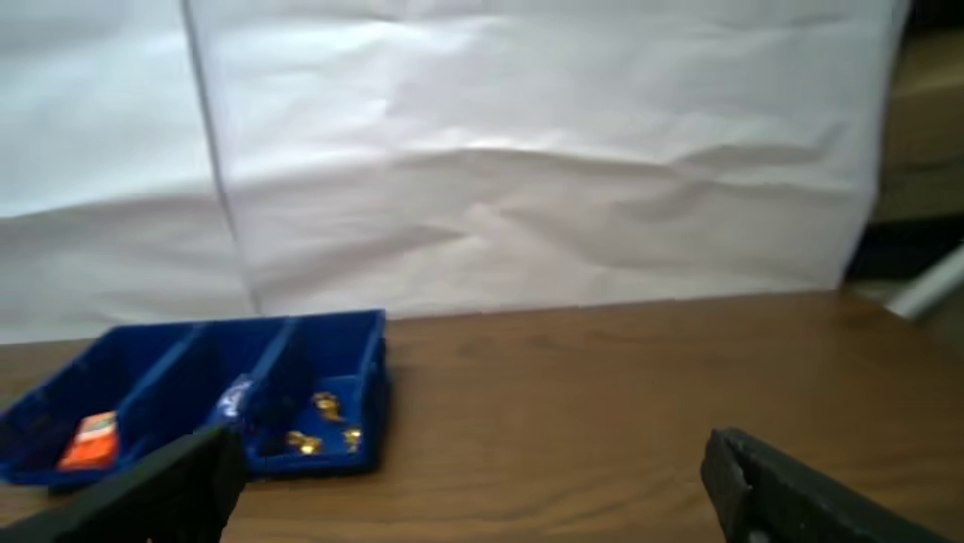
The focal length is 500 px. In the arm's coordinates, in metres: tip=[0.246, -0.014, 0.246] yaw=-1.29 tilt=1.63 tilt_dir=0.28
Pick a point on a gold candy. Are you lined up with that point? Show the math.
Gold candy: pixel (326, 400)
Where the gripper would land if lowered vertically: below the image
Error right in the image ≈ -0.179 m
Error up in the image ≈ 0.322 m
Image right, in the arm's axes = (cos(yaw), sin(yaw)) = (cos(-1.29), sin(-1.29)) = (0.277, -0.961)
Image up, in the arm's axes = (-sin(yaw), cos(yaw)) = (0.961, 0.277)
Move = error right * image right + error up * image up = -0.179 * (0.277, -0.961) + 0.322 * (0.961, 0.277) = (0.260, 0.261) m
New position = tip + move = (0.246, -0.014) + (0.260, 0.261) = (0.506, 0.247) m
Length of the move = sqrt(0.260^2 + 0.261^2) = 0.368 m
Lined up (within 0.02 m)? 0.368 >= 0.02, so no
